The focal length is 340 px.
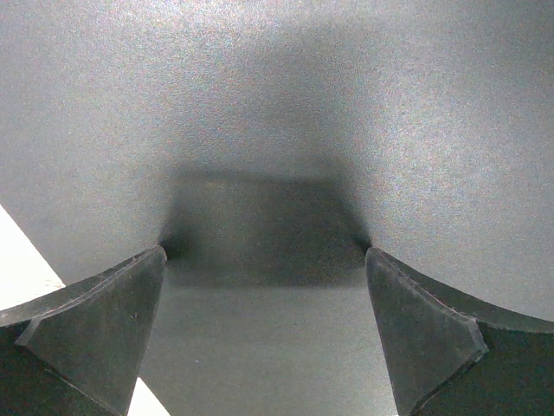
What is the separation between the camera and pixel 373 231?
5.78 inches

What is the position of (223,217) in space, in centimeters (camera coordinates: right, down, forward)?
(-2.4, 0.2, 14.4)

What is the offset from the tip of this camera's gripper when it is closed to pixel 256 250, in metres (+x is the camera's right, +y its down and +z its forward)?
(-0.004, -0.002, 0.002)

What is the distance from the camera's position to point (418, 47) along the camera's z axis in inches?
4.58

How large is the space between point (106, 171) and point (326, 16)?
0.101 m

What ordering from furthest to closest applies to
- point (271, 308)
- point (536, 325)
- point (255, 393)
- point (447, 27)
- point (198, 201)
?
1. point (255, 393)
2. point (271, 308)
3. point (198, 201)
4. point (447, 27)
5. point (536, 325)

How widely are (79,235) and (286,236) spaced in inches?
3.58

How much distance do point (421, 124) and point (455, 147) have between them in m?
0.017

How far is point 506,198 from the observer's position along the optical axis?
5.48 inches

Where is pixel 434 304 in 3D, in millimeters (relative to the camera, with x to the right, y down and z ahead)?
(39, 23, 85)

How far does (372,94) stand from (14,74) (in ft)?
0.425

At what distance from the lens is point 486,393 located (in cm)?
6.5

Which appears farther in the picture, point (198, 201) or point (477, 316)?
point (198, 201)

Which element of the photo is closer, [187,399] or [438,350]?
[438,350]

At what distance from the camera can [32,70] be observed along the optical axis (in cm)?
12.0

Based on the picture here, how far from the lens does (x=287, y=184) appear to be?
5.43 inches

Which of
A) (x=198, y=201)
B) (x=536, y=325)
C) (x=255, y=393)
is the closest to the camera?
(x=536, y=325)

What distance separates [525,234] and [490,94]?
6.5 centimetres

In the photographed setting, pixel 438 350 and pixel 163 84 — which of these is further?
pixel 163 84

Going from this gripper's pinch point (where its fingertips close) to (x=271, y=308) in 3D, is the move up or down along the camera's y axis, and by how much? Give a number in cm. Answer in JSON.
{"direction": "down", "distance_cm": 2.8}

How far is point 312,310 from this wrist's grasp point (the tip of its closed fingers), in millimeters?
40

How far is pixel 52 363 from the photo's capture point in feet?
0.249

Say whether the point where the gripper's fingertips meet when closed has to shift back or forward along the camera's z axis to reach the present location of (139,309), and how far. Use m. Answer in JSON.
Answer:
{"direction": "back", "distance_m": 0.027}

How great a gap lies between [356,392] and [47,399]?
16.1 centimetres

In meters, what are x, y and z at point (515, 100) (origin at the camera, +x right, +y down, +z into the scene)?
(0.087, -0.041, 0.123)

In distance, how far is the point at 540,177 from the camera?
0.443 feet

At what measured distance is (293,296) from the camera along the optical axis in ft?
0.531
